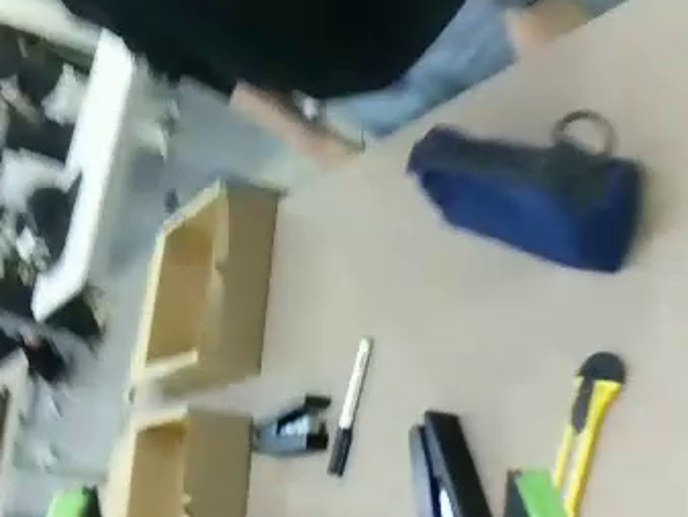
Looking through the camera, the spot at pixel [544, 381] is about 534 mm away.
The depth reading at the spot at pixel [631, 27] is 554 mm.
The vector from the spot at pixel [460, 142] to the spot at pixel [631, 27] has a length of 180 mm.
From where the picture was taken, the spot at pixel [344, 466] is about 695 mm away.
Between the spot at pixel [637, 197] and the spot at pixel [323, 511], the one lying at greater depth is the spot at pixel [323, 511].
